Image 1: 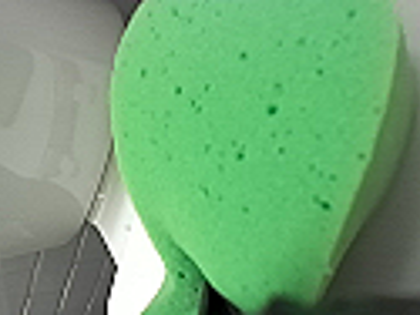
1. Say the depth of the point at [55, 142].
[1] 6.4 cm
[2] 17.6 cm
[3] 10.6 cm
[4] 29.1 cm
[4]
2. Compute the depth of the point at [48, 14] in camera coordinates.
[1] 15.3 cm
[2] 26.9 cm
[2]
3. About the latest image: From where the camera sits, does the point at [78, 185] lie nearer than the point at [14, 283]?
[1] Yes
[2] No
[1]
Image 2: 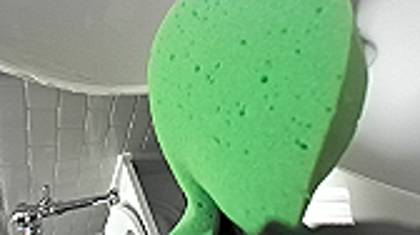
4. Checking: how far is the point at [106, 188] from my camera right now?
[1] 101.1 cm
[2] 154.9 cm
[1]
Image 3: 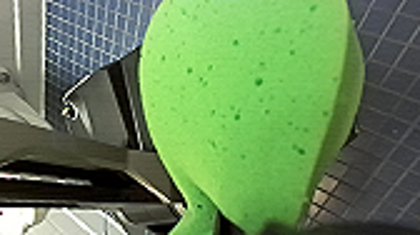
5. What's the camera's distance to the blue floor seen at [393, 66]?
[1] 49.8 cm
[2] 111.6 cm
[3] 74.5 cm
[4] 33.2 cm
[1]
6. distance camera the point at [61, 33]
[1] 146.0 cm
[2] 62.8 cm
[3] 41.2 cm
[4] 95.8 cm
[4]
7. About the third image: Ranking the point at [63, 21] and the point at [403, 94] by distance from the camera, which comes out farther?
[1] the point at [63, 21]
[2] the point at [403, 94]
[1]
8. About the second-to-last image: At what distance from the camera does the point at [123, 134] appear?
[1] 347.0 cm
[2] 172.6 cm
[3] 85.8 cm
[3]
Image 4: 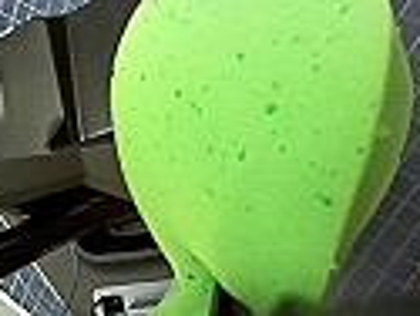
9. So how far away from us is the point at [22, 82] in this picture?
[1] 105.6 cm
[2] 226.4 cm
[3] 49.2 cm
[3]
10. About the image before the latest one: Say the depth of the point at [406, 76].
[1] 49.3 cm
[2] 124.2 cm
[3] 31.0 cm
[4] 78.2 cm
[1]
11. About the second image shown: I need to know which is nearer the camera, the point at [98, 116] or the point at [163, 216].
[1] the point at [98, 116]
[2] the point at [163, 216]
[1]
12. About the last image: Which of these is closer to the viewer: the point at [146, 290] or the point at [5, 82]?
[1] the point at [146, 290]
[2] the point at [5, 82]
[1]
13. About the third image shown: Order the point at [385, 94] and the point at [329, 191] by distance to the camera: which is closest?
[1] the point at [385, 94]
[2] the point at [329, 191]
[1]
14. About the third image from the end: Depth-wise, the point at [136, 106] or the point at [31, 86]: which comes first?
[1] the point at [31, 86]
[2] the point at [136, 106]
[1]
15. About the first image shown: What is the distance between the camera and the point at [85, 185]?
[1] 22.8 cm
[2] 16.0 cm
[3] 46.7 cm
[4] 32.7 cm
[4]
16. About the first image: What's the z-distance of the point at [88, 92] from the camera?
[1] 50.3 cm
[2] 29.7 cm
[2]
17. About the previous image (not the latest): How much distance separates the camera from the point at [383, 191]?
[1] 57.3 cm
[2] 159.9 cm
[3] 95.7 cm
[1]
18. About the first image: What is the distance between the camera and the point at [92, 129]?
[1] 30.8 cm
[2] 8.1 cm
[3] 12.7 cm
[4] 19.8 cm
[1]
